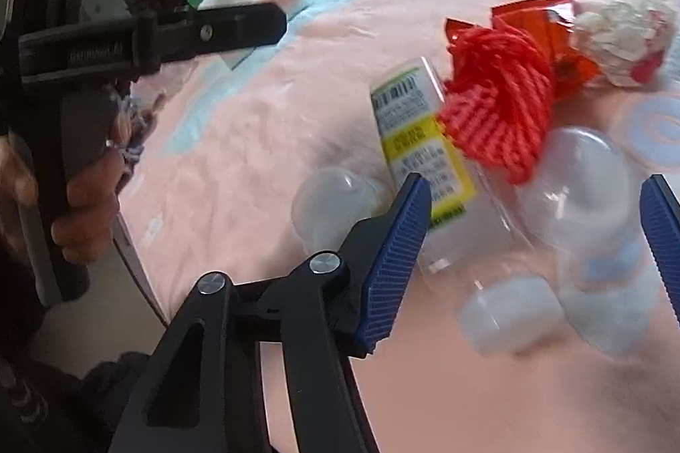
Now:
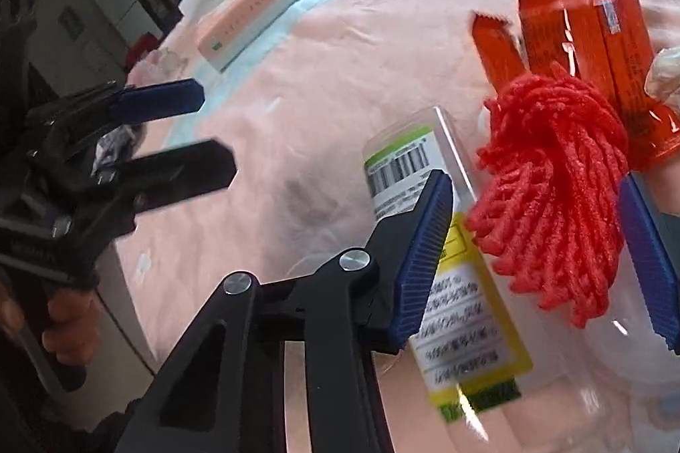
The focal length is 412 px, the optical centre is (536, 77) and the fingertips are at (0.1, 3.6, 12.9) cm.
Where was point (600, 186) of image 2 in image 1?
[530, 98]
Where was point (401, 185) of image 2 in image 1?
[397, 101]
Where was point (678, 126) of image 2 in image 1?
[596, 71]
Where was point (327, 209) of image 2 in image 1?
[334, 154]
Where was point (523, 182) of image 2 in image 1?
[475, 97]
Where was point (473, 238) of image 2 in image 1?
[442, 124]
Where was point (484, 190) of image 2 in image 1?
[449, 103]
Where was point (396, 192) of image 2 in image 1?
[393, 106]
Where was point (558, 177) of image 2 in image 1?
[501, 96]
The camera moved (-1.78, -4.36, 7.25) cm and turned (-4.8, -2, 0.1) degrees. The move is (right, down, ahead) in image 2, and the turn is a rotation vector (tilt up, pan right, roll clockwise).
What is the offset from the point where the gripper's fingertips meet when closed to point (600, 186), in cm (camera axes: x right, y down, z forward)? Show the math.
Same point in image 1: (530, 98)
Lens distortion: small
Without the rotation = (530, 98) rotated by (4.8, 2, -0.1) degrees = (544, 63)
Disparity in y = 63 - 186 = -123 px
Pixels from centre = 63 - 77 = -14 px
Depth = (focal length * move down - pixels from centre * move ahead) / disparity = (412 * (-4.36) - (-14) * 7.25) / (-123) = (-1796.32 - (-101.5)) / (-123) = -1694.82 / (-123) = 13.8 cm
Right of the camera ~ 2.2 cm
Down from the camera ~ 3.8 cm
From the fingertips = (right, down, depth) - fingertips = (2.2, 3.8, 13.8) - (0.1, 3.6, 12.9) = (2.1, 0.2, 0.9) cm
Between the fingers? maybe
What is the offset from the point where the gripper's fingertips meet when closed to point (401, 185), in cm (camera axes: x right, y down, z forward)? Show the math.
Same point in image 1: (397, 101)
Lens distortion: small
Without the rotation = (397, 101) rotated by (4.8, 2, -0.1) degrees = (413, 67)
Disparity in y = 67 - 185 = -118 px
Pixels from centre = 67 - 77 = -10 px
Depth = (focal length * move down - pixels from centre * move ahead) / disparity = (412 * (-4.36) - (-10) * 7.25) / (-118) = (-1796.32 - (-72.5)) / (-118) = -1723.82 / (-118) = 14.6 cm
Right of the camera ~ -5.1 cm
Down from the camera ~ 4.1 cm
From the fingertips = (right, down, depth) - fingertips = (-5.1, 4.1, 14.6) - (0.1, 3.6, 12.9) = (-5.2, 0.5, 1.7) cm
Between the fingers? no
